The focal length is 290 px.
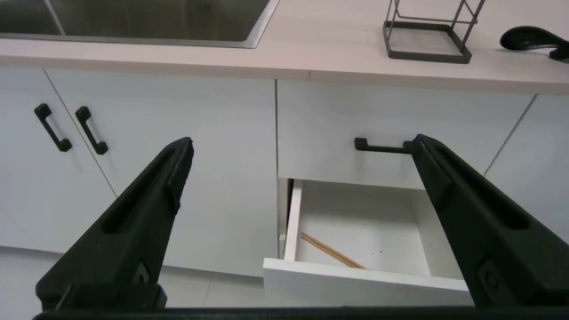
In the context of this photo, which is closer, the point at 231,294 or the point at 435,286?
the point at 435,286

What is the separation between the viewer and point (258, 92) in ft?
1.443

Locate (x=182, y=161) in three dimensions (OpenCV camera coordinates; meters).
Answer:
(-0.041, -0.001, 0.116)

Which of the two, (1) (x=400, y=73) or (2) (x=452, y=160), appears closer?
(2) (x=452, y=160)

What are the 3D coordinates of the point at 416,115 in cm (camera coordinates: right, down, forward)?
(20.2, -7.4, 43.9)

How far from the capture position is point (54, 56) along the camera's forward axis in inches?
16.84

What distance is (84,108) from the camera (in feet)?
1.620

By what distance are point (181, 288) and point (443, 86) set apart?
0.856m

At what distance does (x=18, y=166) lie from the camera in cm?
62.3

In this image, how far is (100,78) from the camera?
455 millimetres

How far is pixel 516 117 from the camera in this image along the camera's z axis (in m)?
0.424

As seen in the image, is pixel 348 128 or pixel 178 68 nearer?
pixel 178 68

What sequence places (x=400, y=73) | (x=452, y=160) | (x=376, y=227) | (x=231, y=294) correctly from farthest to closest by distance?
(x=231, y=294) > (x=376, y=227) > (x=400, y=73) > (x=452, y=160)

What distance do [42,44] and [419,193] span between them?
792mm

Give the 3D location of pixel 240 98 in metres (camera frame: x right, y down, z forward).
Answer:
(-0.068, -0.102, 0.449)

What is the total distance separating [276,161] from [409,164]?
23.4cm

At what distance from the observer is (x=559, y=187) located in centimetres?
50.3

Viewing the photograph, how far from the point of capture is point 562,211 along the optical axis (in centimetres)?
54.0

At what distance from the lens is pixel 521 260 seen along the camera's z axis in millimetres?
71

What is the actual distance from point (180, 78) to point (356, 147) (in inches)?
11.58

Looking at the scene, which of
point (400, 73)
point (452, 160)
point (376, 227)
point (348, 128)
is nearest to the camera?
point (452, 160)

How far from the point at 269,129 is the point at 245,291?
0.582m

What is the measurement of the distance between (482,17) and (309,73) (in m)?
0.487
